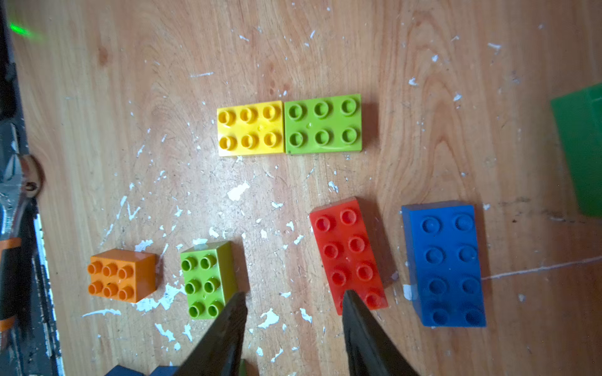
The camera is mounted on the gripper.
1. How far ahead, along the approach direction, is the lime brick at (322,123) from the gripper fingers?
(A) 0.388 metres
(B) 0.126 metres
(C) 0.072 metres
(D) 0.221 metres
(C) 0.072 metres
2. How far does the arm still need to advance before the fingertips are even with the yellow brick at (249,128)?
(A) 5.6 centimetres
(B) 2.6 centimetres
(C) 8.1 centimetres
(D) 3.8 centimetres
(C) 8.1 centimetres
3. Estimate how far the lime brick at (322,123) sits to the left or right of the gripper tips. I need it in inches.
0.6 inches to the right
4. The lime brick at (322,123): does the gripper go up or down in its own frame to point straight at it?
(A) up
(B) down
(A) up
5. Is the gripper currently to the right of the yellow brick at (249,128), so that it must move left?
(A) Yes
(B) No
(A) Yes
